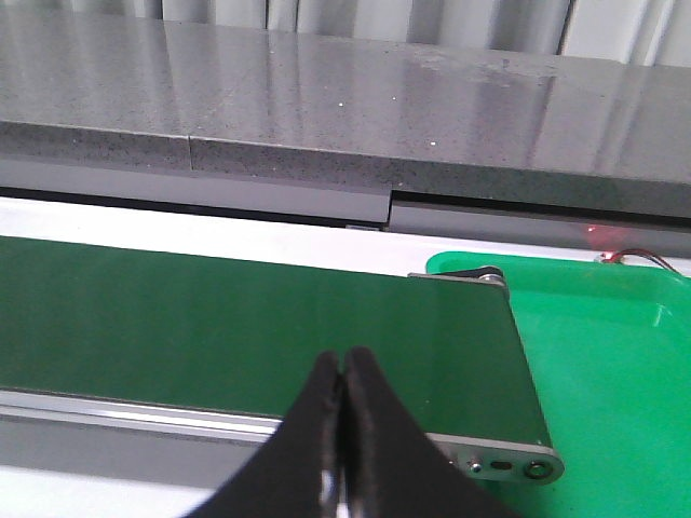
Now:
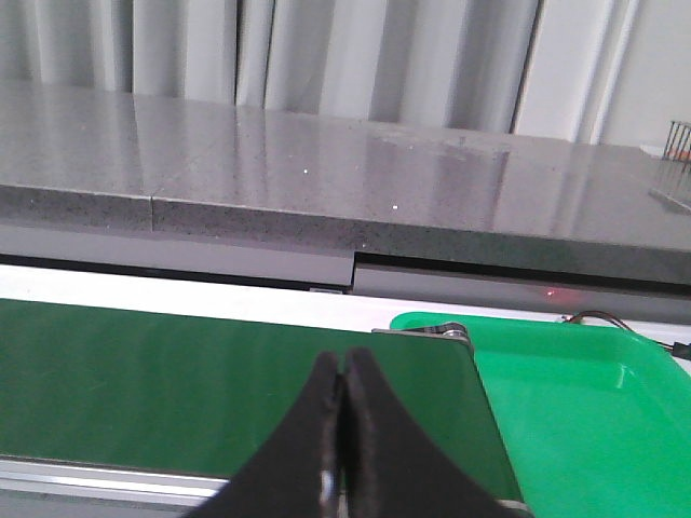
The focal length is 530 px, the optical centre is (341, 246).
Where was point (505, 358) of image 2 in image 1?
[541, 298]
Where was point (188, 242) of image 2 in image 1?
[226, 180]
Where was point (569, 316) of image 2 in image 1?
[609, 254]
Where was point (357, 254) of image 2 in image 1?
[394, 192]
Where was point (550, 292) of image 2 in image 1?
[591, 229]
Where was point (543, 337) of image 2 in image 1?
[581, 277]
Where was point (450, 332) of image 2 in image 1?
[486, 277]
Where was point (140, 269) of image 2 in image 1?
[182, 206]
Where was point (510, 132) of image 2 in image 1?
[558, 52]
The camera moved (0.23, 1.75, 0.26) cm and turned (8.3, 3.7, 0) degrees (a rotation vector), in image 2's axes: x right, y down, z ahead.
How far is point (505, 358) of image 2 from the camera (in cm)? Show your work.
Same point in image 1: (541, 298)
Lens distortion: small
Without the rotation = (541, 298) rotated by (-8.3, -3.7, 0) degrees = (507, 375)
Shift in y = 375 - 358 = 17 px
Pixels from centre = 375 - 246 = 129 px
Depth = (focal length × move down - pixels from centre × move ahead) / shift = (530 × 1.75 - 129 × 0.26) / 17 = (927.5 - 33.54) / 17 = 893.96 / 17 = 52.6 cm
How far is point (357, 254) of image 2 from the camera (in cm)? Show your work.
Same point in image 1: (394, 192)
Lens distortion: small
Without the rotation = (394, 192) rotated by (-8.3, -3.7, 0) degrees = (359, 269)
Shift in y = 269 - 254 = 15 px
Pixels from centre = 269 - 246 = 23 px
Depth = (focal length × move down - pixels from centre × move ahead) / shift = (530 × 1.75 - 23 × 0.26) / 15 = (927.5 - 5.98) / 15 = 921.52 / 15 = 61.4 cm
